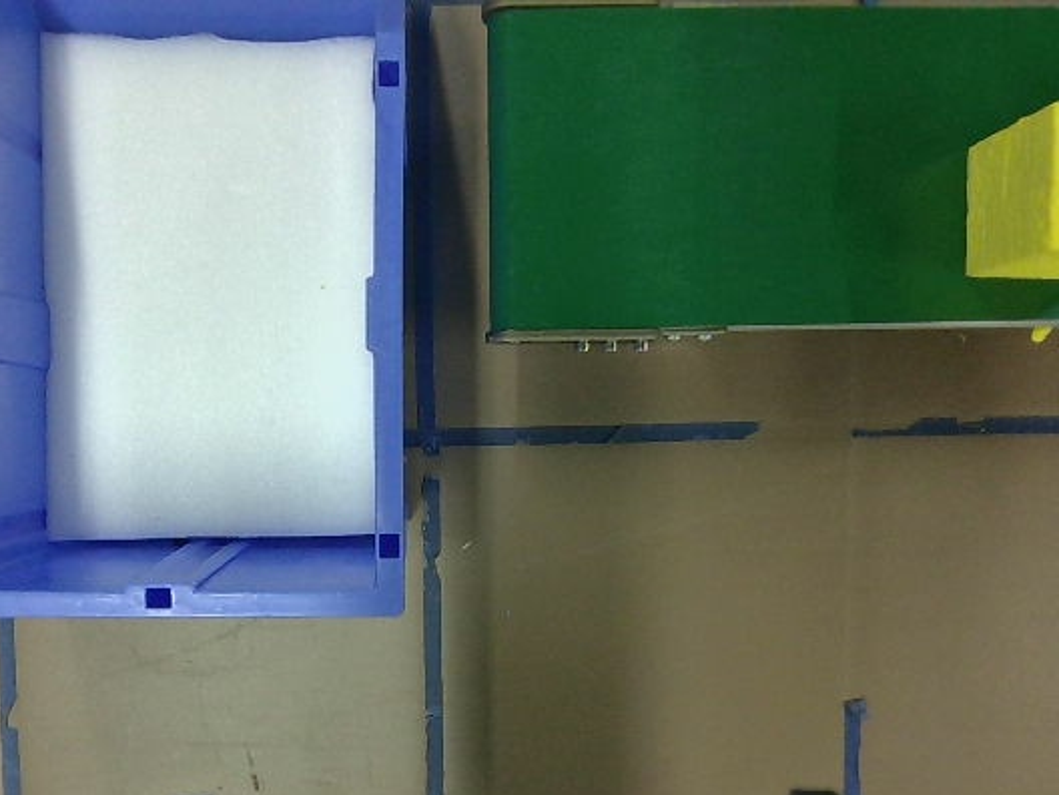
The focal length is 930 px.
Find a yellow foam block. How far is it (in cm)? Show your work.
Position in the image: (1011, 191)
Edge pixels: (1012, 125), (1012, 278)
Apparent size = 278 - 125 = 153 px
Actual size: about 6.6 cm
Distance = focal length * actual size / apparent size = 930 * 6.6 / 153 = 40.1 cm
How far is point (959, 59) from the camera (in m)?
0.44
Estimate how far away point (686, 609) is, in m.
0.53
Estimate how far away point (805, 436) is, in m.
0.52
